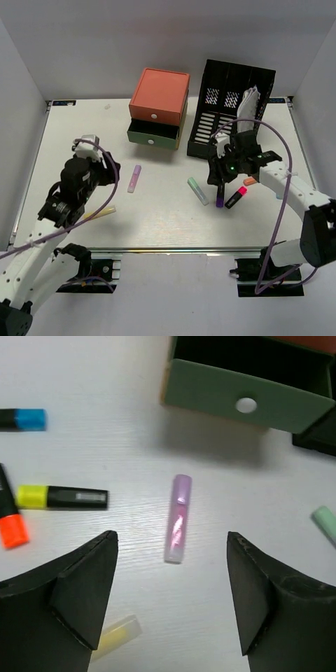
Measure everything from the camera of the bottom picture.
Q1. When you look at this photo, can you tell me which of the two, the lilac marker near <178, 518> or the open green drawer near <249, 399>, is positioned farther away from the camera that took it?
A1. The lilac marker

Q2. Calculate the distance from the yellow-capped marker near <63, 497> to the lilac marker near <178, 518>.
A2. Around 143 mm

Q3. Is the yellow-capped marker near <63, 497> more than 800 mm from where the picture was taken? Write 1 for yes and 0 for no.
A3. 0

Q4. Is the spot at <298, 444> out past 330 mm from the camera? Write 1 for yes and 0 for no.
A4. 1

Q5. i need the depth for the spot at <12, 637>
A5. Around 62 mm

